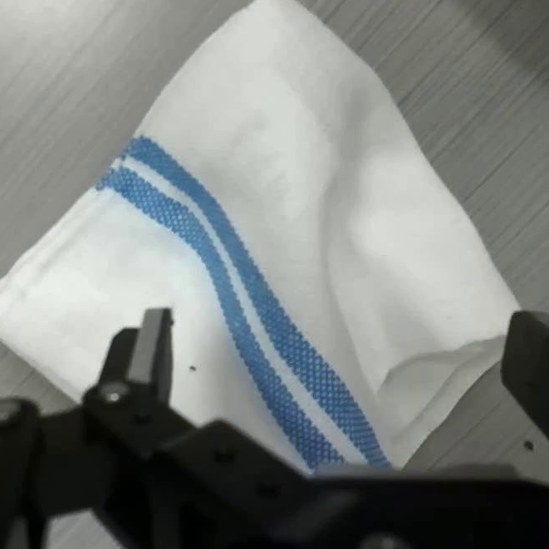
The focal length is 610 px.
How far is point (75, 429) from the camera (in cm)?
11.1
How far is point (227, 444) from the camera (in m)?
0.09
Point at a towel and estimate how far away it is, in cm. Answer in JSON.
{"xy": [271, 218], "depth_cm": 17.6}
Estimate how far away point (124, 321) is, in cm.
21.6
